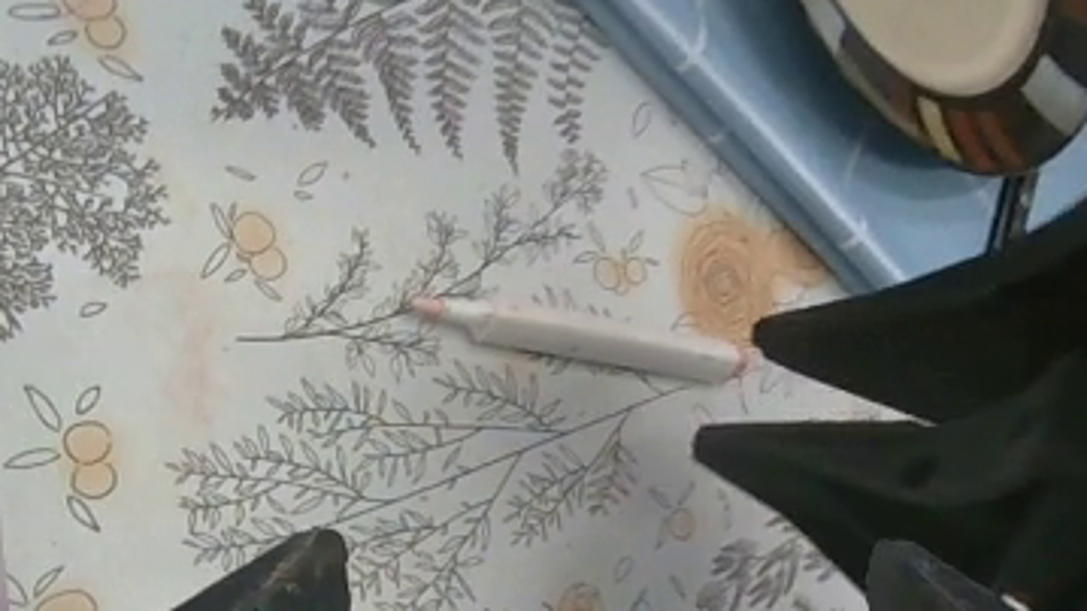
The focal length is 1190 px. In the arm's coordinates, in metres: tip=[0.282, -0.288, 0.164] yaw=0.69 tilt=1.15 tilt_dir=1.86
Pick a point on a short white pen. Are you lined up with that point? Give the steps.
Short white pen: at (540, 331)
Where the gripper would land, going straight down: (171, 568)
Offset right in the picture ≈ 0.091 m
Offset up in the picture ≈ 0.063 m
Picture right, in the arm's axes = (cos(yaw), sin(yaw)) = (cos(0.69), sin(0.69)) = (0.771, 0.637)
Picture up, in the arm's axes = (-sin(yaw), cos(yaw)) = (-0.637, 0.771)
Move = offset right * picture right + offset up * picture up = 0.091 * (0.771, 0.637) + 0.063 * (-0.637, 0.771) = (0.030, 0.107) m
New position = tip + move = (0.282, -0.288) + (0.030, 0.107) = (0.312, -0.181) m
Length of the move = sqrt(0.030^2 + 0.107^2) = 0.111 m
Lined up (within 0.02 m)? 0.111 >= 0.02, so no
